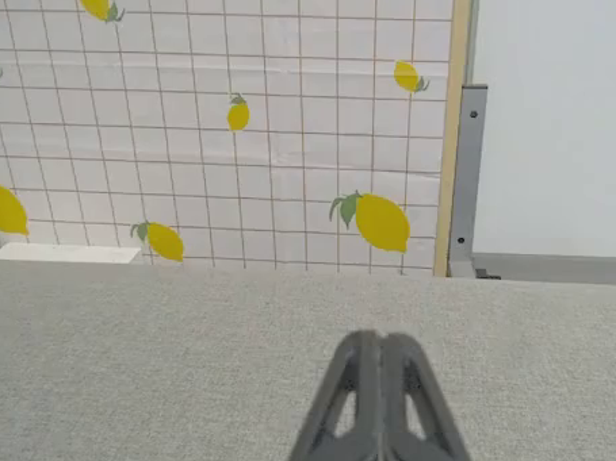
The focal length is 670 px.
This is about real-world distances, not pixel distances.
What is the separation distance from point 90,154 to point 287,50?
13.12 inches

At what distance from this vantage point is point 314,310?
43.4 centimetres

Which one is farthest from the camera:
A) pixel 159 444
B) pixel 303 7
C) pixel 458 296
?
pixel 303 7

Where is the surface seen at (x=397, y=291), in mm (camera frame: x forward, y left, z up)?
(460, -63, -43)

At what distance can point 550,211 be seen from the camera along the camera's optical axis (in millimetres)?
1071

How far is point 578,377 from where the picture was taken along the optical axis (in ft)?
1.163

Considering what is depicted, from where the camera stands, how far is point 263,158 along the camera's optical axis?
98.4cm

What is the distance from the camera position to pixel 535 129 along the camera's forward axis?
1.017m

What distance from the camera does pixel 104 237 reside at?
1.072 metres

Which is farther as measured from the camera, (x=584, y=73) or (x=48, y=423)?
(x=584, y=73)

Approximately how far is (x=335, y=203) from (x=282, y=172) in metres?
0.089

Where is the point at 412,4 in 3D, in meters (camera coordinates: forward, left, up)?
(0.879, -0.136, 0.288)

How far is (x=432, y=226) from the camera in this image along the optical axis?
38.91 inches

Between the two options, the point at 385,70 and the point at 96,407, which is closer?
the point at 96,407

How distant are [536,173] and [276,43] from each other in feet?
1.469

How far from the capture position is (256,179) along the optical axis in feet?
3.272

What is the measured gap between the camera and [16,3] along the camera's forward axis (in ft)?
3.101

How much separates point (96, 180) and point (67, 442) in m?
0.769

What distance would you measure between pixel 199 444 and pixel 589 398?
20.1cm

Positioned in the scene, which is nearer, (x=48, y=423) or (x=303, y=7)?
(x=48, y=423)

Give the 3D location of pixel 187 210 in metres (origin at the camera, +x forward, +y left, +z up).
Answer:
(1.033, 0.178, 0.028)

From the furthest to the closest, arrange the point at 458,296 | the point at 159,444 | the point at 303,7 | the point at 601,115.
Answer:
1. the point at 601,115
2. the point at 303,7
3. the point at 458,296
4. the point at 159,444

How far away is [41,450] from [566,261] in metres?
0.983
